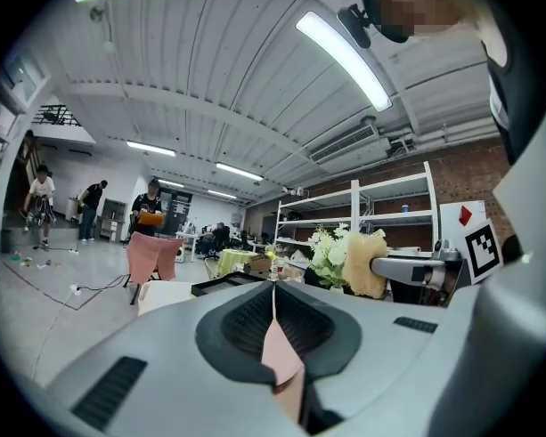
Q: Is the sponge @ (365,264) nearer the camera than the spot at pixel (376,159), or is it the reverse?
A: The sponge @ (365,264).
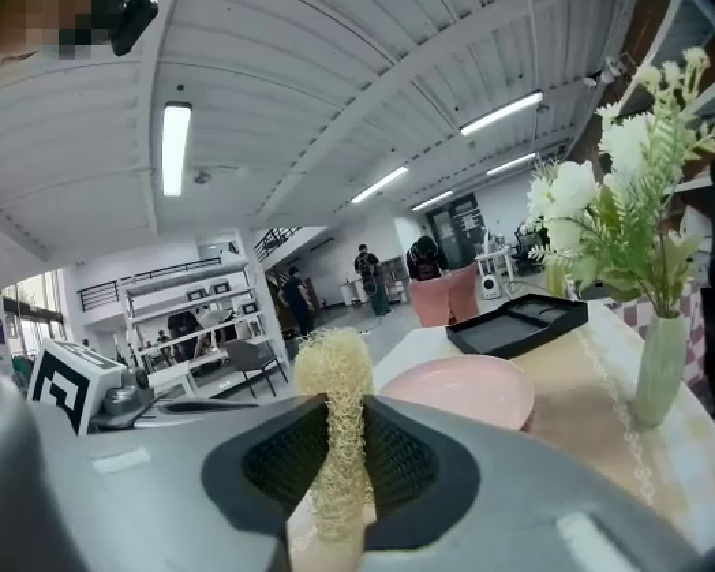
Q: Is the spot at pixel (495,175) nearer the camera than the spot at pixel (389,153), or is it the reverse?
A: The spot at pixel (389,153).
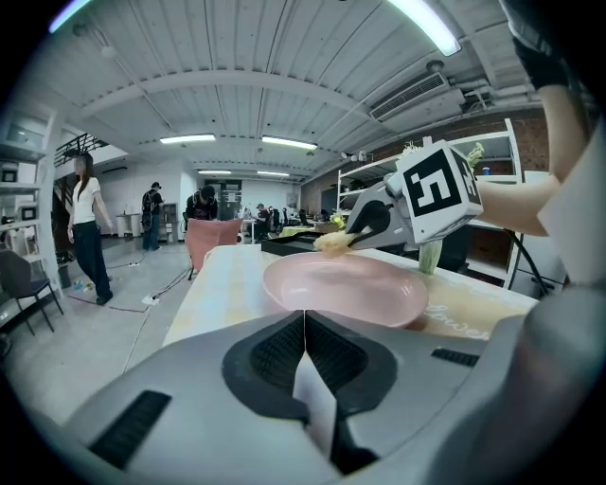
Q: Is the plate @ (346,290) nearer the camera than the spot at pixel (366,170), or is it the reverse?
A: The plate @ (346,290).
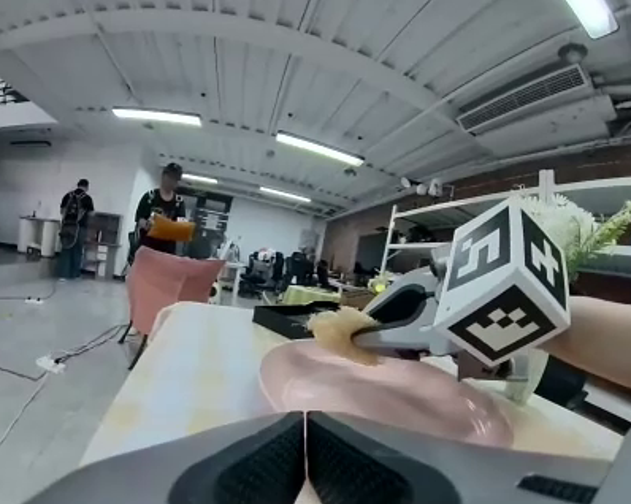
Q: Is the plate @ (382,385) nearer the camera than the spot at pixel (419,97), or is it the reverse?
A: The plate @ (382,385).
